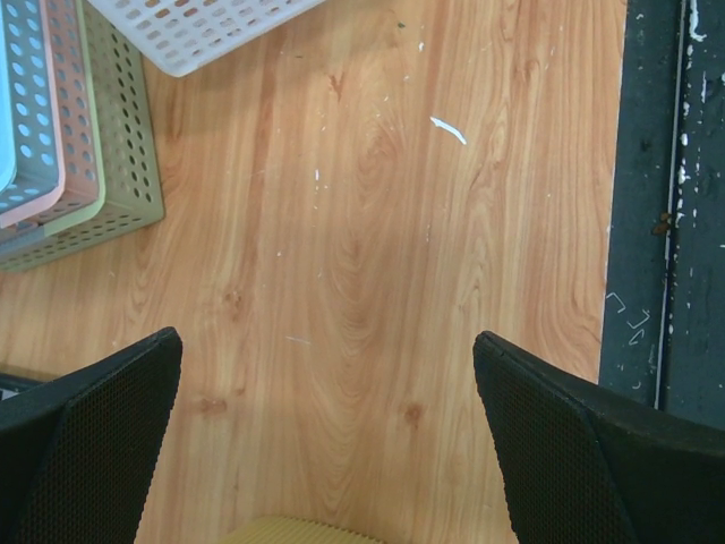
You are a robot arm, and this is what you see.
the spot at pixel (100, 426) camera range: 3.7 in
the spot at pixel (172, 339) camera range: 5.4 in
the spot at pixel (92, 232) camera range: 16.1 in
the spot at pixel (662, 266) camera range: 13.0 in
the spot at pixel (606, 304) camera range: 13.2 in
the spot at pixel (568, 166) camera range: 13.4 in
